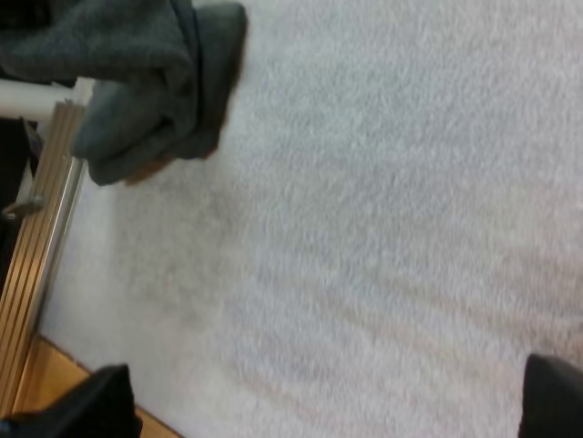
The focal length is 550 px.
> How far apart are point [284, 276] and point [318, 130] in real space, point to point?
11.6cm.
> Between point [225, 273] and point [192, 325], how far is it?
5.6cm.
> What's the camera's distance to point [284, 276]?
42.7cm.
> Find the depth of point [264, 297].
43.6cm.
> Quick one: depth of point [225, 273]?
46.6cm.
